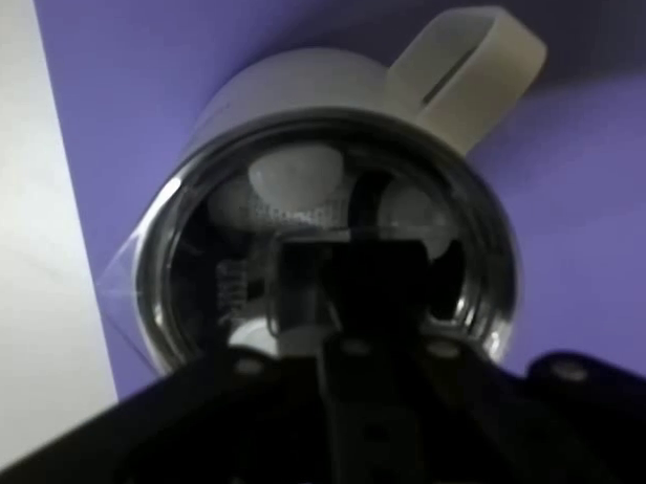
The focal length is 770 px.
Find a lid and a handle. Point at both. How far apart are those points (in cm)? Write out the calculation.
Lid: pixel (337, 172), depth ≈ 16.6 cm
Handle: pixel (463, 72), depth ≈ 16.7 cm
Offset across the image ≈ 3.5 cm
Depth offset = 16.7 - 16.6 = 0.1 cm
Straight-line distance = √(offset across the image² + depth offset²) = √(3.5² + 0.1²) = 3.5 cm
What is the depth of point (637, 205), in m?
0.26
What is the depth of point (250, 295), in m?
0.18
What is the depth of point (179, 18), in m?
0.25
